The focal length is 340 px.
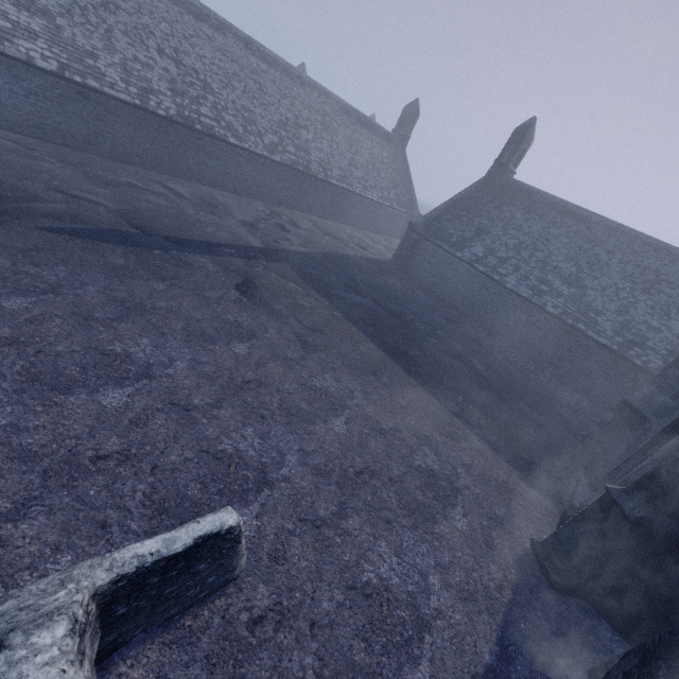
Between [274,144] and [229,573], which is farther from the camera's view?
[274,144]

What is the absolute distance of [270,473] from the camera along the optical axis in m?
6.36

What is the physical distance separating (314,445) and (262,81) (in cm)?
2747

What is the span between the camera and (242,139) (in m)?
21.9

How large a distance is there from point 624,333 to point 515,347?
17.6 feet

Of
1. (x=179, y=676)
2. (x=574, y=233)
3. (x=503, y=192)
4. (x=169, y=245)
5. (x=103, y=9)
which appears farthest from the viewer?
(x=503, y=192)

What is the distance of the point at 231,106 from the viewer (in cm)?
2184

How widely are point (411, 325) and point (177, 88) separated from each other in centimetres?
1860

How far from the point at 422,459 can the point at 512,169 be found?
88.5 feet

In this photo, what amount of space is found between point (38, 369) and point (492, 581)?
366 inches

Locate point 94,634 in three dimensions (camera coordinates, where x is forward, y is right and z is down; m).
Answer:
(2.73, -1.96, 2.37)

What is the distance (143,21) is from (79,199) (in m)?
13.7

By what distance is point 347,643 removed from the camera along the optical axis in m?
4.68

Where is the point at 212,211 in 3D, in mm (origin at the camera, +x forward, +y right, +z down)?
(17859, -6669, -6725)

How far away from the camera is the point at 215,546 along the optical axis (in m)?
3.71

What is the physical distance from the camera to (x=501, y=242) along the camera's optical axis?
23.3m

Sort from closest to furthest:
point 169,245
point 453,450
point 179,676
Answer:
point 179,676 → point 453,450 → point 169,245

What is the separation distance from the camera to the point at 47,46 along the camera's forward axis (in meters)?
14.8

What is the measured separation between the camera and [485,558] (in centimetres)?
687

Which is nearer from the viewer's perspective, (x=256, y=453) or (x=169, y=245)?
(x=256, y=453)

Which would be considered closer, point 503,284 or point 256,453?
point 256,453

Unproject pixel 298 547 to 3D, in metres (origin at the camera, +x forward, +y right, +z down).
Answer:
(5.46, -0.66, 3.35)

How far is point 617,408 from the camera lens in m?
12.4
